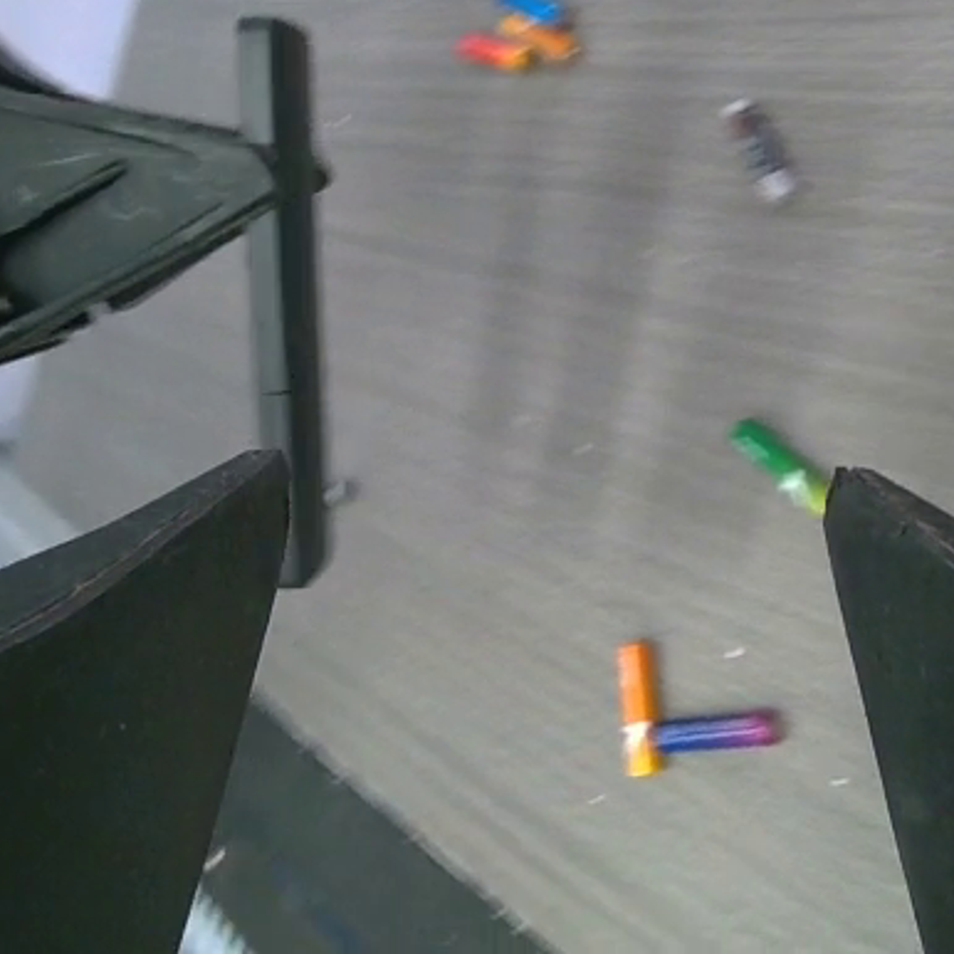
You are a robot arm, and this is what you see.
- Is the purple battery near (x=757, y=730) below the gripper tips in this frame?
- yes
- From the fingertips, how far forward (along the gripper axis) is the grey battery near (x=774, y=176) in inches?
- ~6.8 inches
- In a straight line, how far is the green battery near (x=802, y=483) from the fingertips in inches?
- ~6.7 inches
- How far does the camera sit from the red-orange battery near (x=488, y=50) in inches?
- ~16.6 inches
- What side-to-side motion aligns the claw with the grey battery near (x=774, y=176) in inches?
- right by 2.7 inches
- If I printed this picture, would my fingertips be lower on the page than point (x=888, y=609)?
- no
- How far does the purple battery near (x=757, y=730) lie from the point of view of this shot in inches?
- ~11.7 inches
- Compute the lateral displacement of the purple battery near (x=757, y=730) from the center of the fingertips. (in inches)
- right by 2.4 inches
